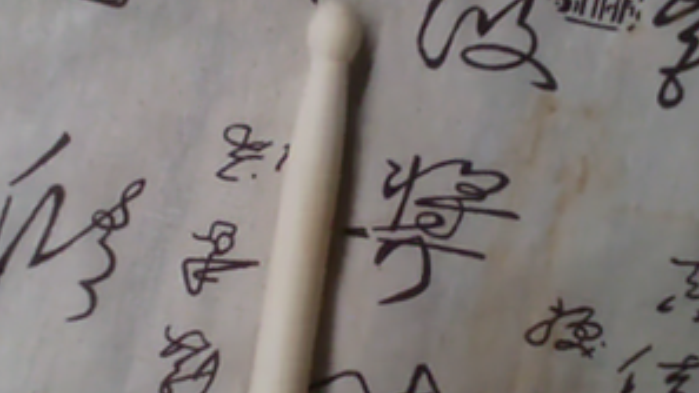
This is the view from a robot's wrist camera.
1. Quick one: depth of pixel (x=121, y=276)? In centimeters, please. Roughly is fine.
27
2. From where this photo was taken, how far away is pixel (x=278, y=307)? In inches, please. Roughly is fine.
10
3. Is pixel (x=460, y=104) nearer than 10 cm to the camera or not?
no
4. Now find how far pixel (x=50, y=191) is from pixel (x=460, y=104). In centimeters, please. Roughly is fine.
11
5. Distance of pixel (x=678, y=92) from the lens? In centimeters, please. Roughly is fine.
28
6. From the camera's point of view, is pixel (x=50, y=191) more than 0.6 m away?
no
